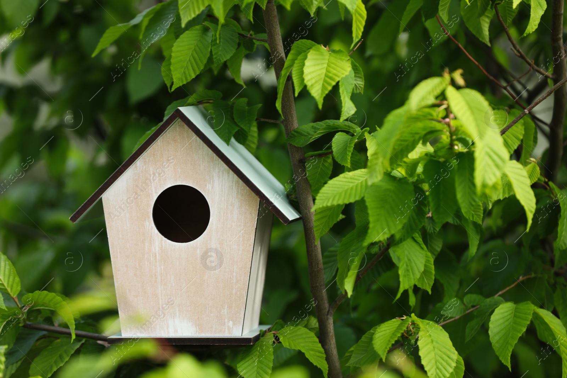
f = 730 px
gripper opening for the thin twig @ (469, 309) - 0.3 cm
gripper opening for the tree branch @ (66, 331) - 0.5 cm
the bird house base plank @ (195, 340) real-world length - 13.4 cm
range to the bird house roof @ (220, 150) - 58.7 cm
